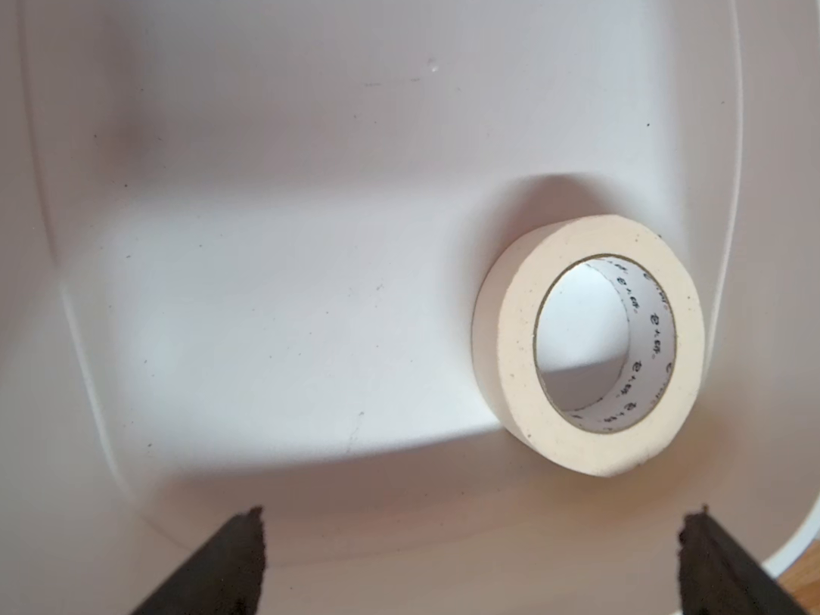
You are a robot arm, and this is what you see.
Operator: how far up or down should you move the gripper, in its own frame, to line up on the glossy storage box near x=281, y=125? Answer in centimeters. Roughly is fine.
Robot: 3 centimeters up.
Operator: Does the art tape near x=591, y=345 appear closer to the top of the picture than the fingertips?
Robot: Yes.
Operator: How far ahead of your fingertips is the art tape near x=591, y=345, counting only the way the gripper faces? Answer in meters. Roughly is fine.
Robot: Around 0.17 meters.
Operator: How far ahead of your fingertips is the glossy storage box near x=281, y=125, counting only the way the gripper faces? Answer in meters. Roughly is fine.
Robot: Around 0.17 meters.
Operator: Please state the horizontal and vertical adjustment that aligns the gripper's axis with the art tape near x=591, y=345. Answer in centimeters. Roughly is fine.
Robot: 7 centimeters to the right; 8 centimeters down.
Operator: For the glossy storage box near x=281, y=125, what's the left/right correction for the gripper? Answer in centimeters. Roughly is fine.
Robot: 8 centimeters to the left.
